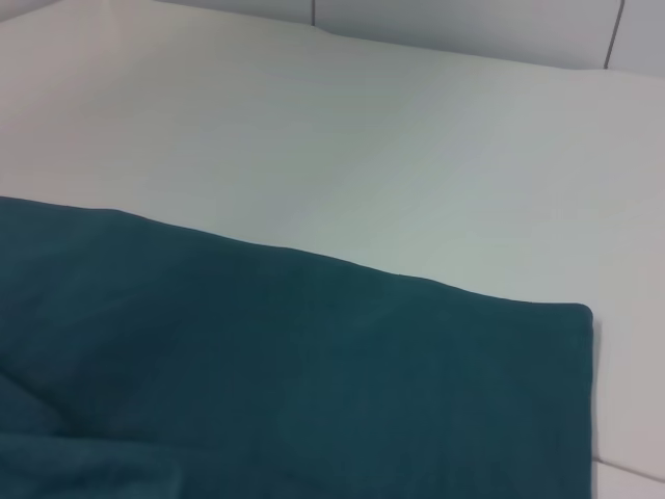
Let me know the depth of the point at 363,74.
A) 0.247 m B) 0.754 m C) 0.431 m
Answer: B) 0.754 m
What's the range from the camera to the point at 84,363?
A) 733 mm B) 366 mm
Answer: B) 366 mm
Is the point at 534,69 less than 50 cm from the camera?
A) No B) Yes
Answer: A) No
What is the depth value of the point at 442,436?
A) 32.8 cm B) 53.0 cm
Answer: A) 32.8 cm
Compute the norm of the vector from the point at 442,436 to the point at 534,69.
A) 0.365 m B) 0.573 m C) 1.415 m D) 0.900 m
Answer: B) 0.573 m
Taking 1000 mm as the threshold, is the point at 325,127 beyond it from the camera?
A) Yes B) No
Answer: B) No
